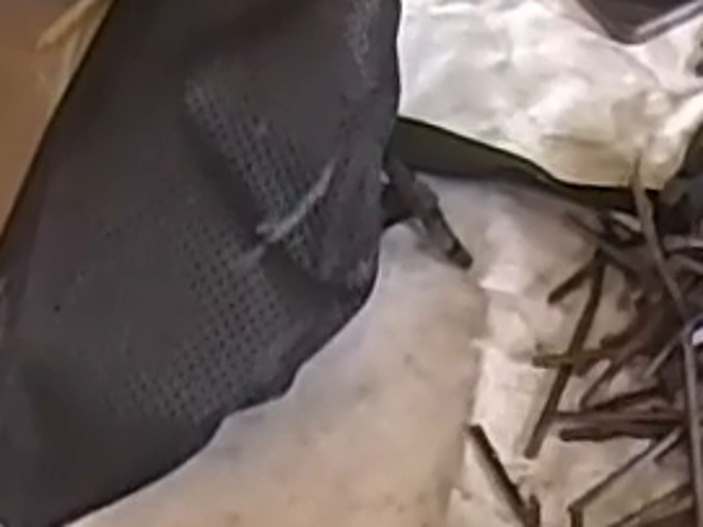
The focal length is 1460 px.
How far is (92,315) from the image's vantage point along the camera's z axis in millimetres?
457

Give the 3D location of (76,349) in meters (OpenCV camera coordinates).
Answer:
(-0.084, 0.026, 0.457)

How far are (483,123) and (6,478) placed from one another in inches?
9.09

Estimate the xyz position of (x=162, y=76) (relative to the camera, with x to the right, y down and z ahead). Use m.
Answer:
(-0.062, -0.061, 0.481)

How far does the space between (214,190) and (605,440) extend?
0.515 ft

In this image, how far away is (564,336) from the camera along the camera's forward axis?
522mm

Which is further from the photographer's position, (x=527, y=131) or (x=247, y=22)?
(x=527, y=131)

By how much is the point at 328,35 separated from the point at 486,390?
0.445 feet

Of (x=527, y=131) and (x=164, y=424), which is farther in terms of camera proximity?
(x=527, y=131)

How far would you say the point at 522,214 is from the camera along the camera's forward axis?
0.55 metres

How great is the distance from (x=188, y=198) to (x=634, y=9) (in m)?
0.24

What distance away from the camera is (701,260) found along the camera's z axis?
0.50m

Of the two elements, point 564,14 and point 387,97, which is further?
point 564,14

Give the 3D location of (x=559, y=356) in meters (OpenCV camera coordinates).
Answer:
(0.074, 0.033, 0.516)

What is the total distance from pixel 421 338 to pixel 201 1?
5.61 inches

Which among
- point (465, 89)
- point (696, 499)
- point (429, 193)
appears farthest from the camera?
point (465, 89)

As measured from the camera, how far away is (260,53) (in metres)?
0.50

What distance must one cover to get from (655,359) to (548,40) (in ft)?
0.56

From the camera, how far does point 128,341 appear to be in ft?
1.51

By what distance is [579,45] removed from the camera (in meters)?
0.61

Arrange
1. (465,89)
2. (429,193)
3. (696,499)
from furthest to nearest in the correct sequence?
(465,89), (429,193), (696,499)

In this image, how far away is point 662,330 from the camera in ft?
1.67

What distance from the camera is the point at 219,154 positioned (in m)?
0.49
